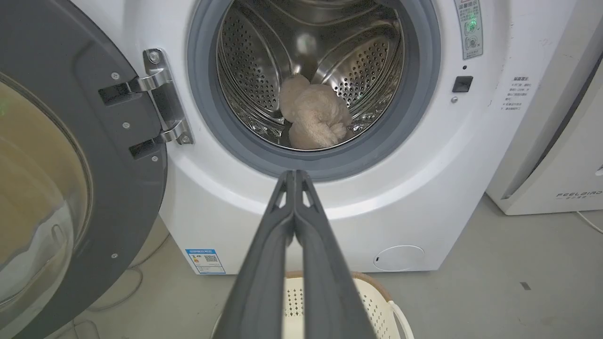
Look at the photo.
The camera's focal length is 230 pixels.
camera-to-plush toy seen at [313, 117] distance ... 45.1cm
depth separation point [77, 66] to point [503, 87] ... 6.6cm
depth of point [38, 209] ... 18.5cm
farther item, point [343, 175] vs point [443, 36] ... Point [343, 175]
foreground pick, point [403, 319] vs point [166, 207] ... Point [403, 319]
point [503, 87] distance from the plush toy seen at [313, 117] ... 28.9cm
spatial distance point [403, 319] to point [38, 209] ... 48.0cm
